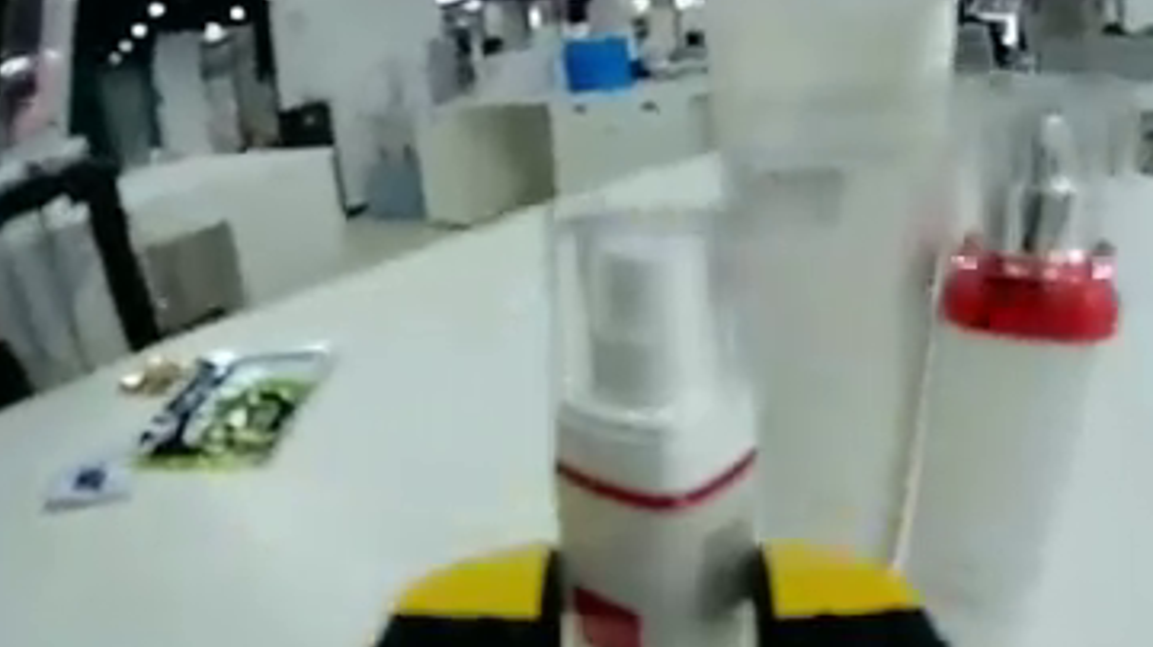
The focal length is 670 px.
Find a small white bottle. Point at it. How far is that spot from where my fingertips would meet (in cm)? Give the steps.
Where the fingertips would meet: pixel (712, 525), depth ≈ 12.8 cm
Small white bottle: pixel (651, 417), depth ≈ 9.0 cm
Ahead = object depth − fingertip depth = 9.0 − 12.8 = -3.8 cm
Right of the fingertips ≈ -1.2 cm
Down from the fingertips ≈ -3.2 cm
Distance = √(ahead² + right² + down²) = √((-3.8)² + (-1.2)² + (-3.2)²) = 5.1 cm
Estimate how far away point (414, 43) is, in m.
4.526
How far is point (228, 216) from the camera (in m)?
1.684
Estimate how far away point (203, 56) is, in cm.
468.7
